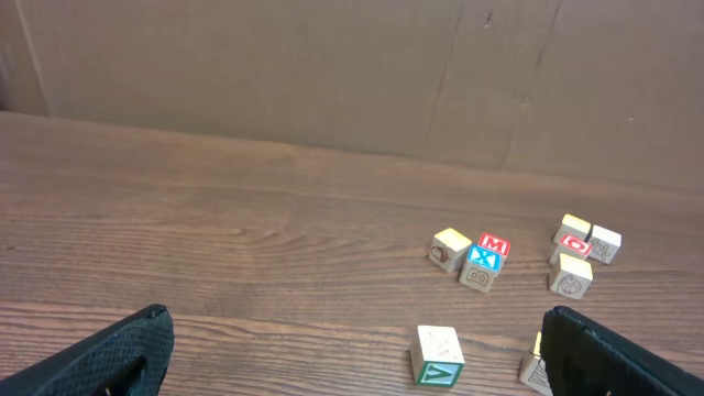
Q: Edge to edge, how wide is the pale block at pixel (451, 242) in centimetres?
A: 3.6
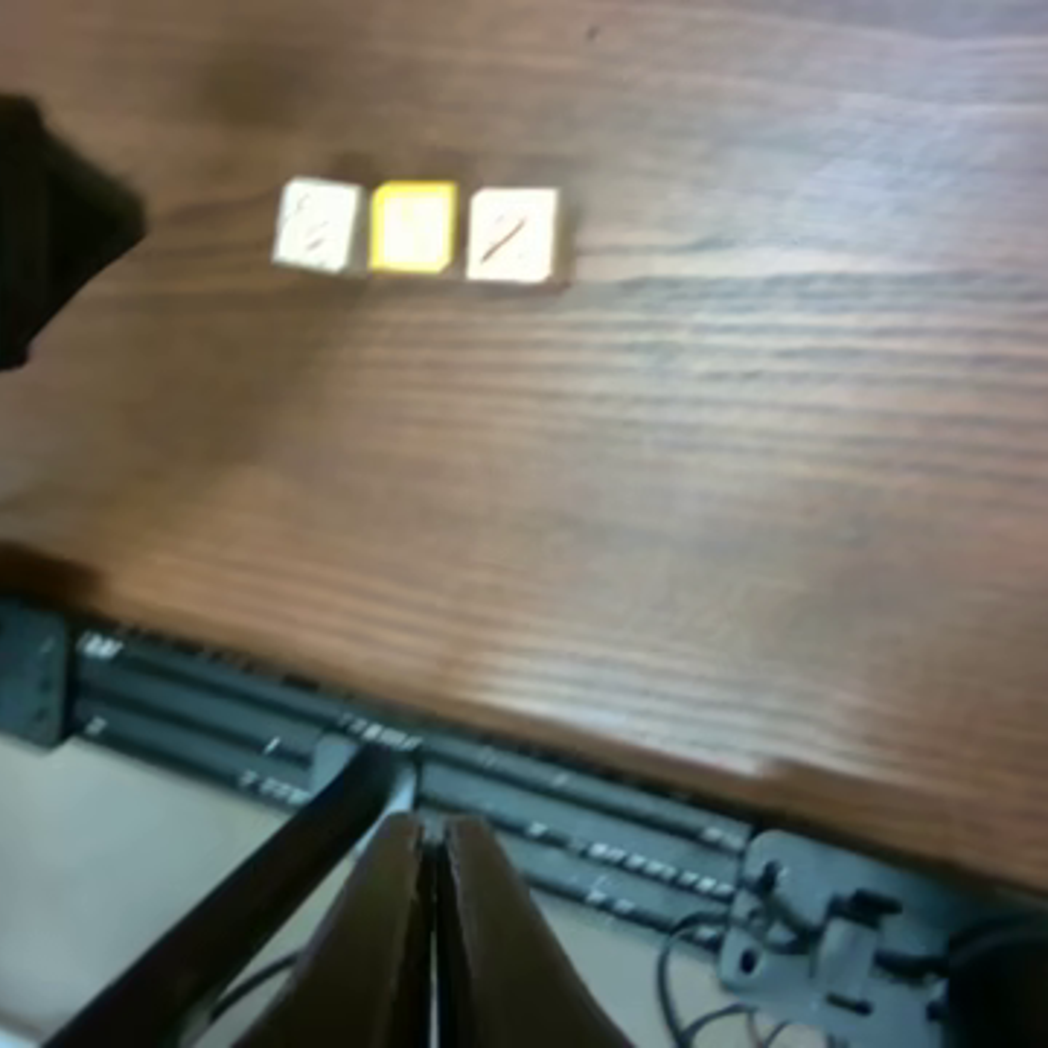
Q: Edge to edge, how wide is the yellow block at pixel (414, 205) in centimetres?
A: 3.1
